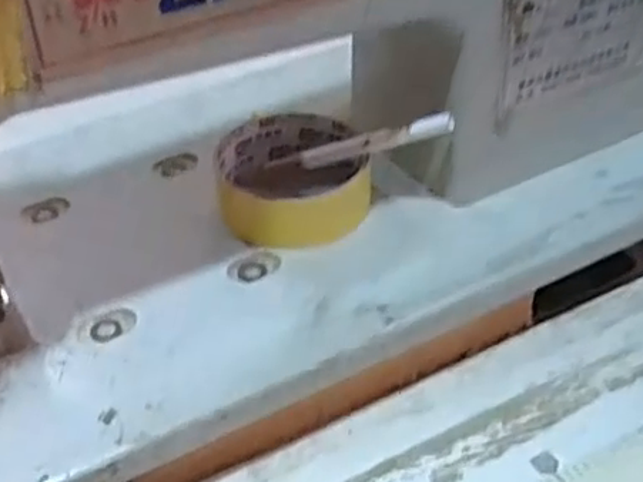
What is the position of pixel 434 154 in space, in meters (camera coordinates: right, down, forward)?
(0.058, -0.045, 0.460)

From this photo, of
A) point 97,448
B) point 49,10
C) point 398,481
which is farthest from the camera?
point 398,481

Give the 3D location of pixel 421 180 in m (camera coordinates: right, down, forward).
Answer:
(0.053, -0.032, 0.470)

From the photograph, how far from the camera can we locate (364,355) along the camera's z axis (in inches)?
15.66

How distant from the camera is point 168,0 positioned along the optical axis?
0.320 m

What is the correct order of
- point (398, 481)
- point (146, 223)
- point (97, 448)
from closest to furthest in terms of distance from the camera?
point (97, 448), point (398, 481), point (146, 223)

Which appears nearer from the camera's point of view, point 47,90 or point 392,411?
point 47,90

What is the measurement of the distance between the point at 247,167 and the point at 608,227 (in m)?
0.192

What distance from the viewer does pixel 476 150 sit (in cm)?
44.3

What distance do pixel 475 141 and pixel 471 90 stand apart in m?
0.027

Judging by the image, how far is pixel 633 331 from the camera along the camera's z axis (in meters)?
0.468

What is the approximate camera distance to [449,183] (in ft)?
1.498

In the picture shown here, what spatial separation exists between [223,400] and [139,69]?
141mm

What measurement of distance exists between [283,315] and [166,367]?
58mm

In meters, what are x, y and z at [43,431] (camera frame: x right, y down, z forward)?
(-0.114, 0.078, 0.362)

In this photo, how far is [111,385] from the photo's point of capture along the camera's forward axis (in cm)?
37.9

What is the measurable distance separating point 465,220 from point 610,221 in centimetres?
7.4

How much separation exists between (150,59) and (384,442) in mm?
207

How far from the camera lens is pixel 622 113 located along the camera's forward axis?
1.607 feet

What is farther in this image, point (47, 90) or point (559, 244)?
point (559, 244)

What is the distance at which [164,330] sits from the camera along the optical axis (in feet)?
1.322

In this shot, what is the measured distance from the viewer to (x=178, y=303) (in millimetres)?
417

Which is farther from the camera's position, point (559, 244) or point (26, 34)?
point (559, 244)
